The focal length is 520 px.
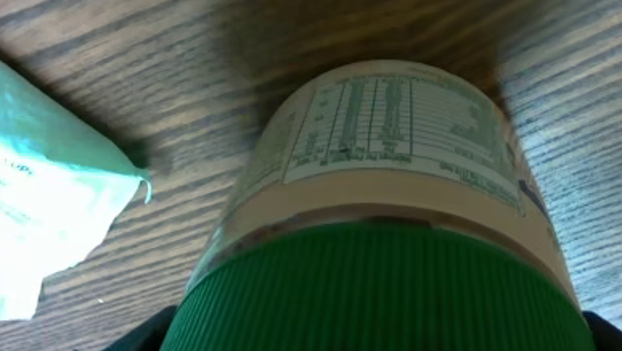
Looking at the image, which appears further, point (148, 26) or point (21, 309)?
point (21, 309)

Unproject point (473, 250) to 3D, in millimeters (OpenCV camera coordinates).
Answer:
(21, 10, 67)

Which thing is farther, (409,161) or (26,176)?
(26,176)

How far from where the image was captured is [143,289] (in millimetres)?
171

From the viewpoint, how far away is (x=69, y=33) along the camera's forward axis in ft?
0.419

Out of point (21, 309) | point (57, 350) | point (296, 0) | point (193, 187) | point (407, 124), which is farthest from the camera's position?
point (57, 350)

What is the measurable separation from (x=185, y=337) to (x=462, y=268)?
3.6 cm

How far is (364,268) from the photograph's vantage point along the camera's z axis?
0.064 meters

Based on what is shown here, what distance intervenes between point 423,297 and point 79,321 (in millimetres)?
155

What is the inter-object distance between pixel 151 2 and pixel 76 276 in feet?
0.308

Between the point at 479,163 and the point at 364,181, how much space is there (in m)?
0.022

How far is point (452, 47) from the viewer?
0.114m

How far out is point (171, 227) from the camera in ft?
0.512

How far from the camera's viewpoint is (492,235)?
7.0cm

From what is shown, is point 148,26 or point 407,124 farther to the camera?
point 148,26

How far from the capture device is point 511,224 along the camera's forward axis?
75 mm

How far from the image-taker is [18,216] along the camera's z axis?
0.455 ft

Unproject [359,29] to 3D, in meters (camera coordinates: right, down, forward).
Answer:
(0.011, -0.033, 0.115)

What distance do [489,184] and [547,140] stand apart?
0.053m

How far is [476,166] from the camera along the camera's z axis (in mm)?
82

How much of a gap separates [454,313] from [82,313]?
15.3cm

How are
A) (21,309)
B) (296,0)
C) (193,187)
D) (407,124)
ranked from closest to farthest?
(407,124)
(296,0)
(193,187)
(21,309)

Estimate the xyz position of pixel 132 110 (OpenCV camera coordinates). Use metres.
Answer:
(-0.044, -0.016, 0.136)
